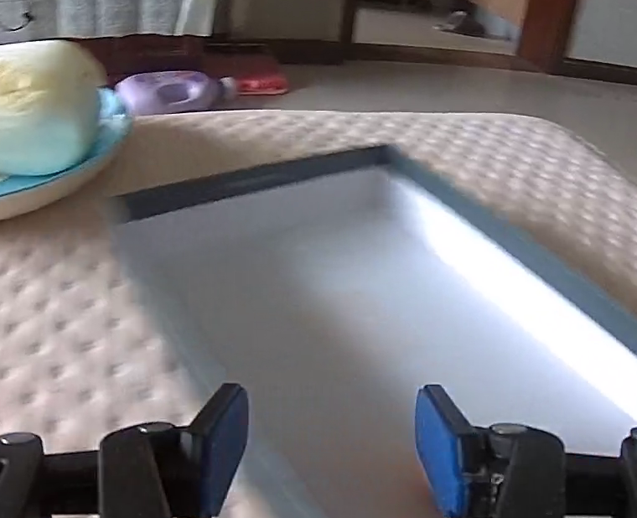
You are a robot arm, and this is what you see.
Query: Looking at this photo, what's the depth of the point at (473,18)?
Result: 2.964 m
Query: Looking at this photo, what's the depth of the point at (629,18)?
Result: 2.425 m
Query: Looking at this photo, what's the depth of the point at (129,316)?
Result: 0.285 m
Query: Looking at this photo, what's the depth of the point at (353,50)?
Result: 2.274 m
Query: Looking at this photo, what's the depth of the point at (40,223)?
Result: 0.341 m
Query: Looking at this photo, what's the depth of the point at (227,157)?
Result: 0.430 m
